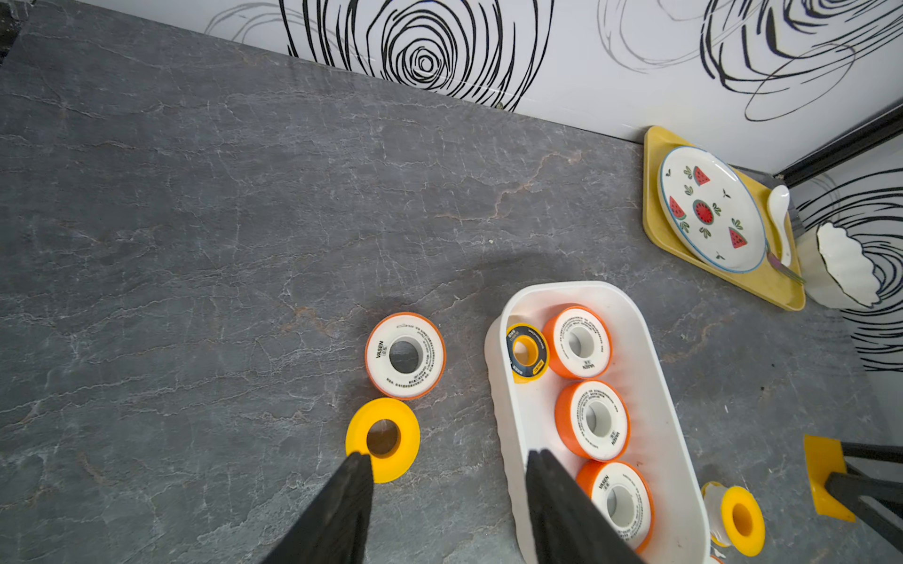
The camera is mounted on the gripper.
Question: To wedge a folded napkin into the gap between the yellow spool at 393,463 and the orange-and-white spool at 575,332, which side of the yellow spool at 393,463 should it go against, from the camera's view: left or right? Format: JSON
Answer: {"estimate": "right"}

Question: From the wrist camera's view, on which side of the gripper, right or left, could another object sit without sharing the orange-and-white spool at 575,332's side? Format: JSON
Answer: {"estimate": "left"}

